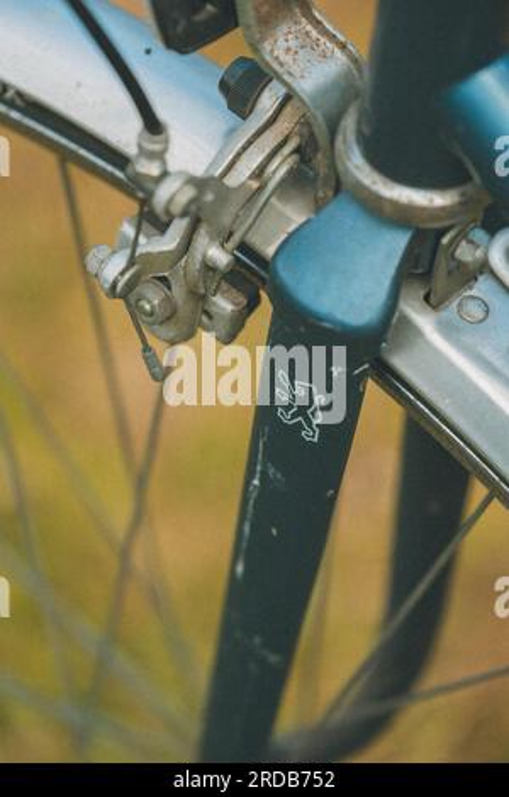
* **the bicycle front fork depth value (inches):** 21.7
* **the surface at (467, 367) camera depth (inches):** 20.3
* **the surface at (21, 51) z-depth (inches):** 22.0
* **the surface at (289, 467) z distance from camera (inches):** 21.9
